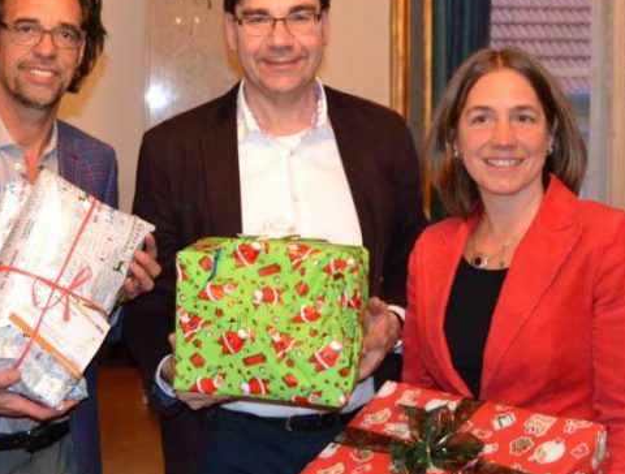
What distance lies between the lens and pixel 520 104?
1761mm

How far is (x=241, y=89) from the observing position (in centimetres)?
201

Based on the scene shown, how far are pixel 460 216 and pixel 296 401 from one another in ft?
1.60

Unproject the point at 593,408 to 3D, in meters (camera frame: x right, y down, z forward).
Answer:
(0.44, 0.27, 1.67)

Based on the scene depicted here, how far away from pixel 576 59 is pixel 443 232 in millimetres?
2779

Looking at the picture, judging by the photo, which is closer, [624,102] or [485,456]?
[485,456]

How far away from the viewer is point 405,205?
2063mm

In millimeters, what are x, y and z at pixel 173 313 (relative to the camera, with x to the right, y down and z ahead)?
(-257, 141, 1930)

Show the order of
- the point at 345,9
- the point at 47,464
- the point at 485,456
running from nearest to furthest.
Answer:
the point at 485,456 → the point at 47,464 → the point at 345,9

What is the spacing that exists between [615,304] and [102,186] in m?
1.01

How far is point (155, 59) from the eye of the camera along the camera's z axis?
12.6 feet

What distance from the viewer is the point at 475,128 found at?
1790mm

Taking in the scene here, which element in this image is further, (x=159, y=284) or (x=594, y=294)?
(x=159, y=284)

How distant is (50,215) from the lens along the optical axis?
164cm

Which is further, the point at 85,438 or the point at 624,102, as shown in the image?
the point at 624,102

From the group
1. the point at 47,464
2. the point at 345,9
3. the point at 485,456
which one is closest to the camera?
the point at 485,456

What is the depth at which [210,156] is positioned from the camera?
1.92 m

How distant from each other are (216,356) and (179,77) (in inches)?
90.7

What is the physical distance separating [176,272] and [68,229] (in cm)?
26

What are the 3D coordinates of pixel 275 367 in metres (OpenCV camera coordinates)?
(-0.06, 0.21, 1.66)

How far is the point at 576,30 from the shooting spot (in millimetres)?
4402

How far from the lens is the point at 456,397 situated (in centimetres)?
169

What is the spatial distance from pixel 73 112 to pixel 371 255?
7.59ft
